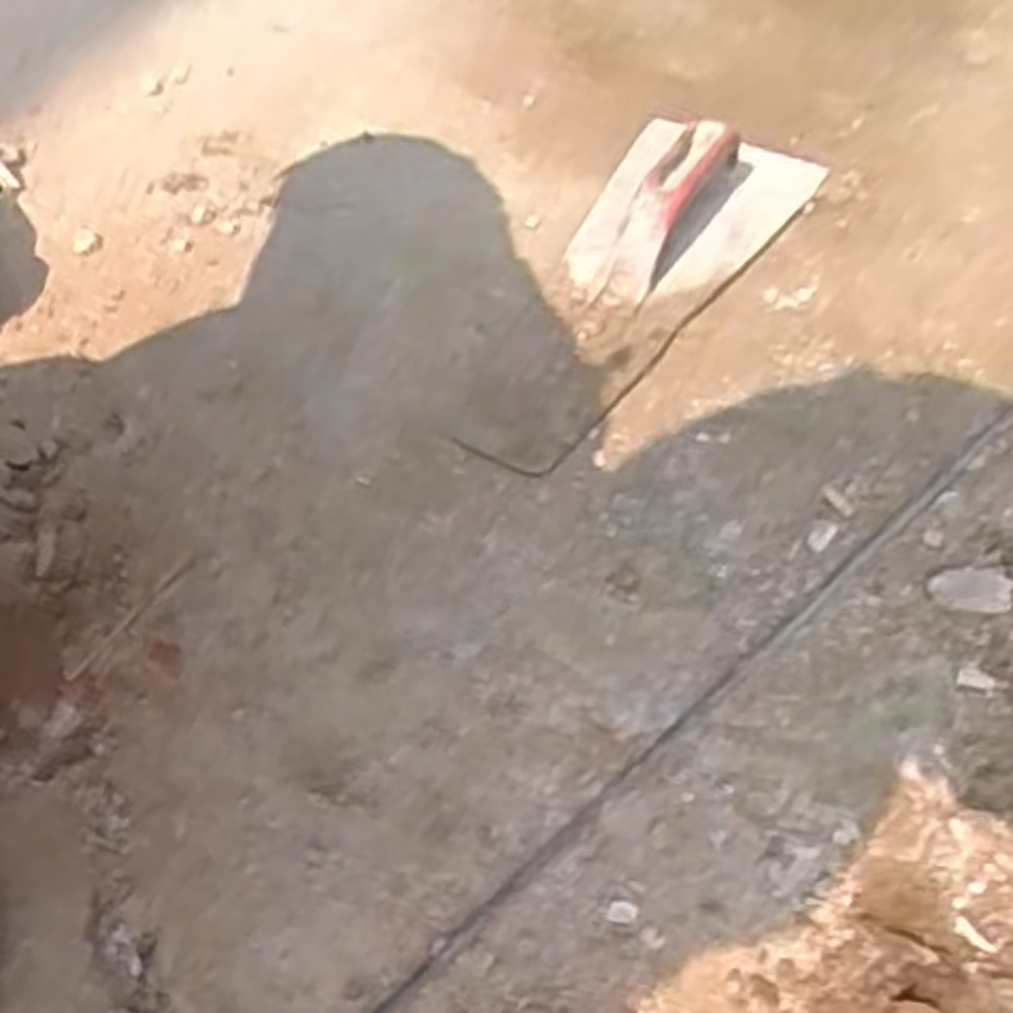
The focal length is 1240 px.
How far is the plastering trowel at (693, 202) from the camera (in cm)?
67.9
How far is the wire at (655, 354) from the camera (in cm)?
65.2
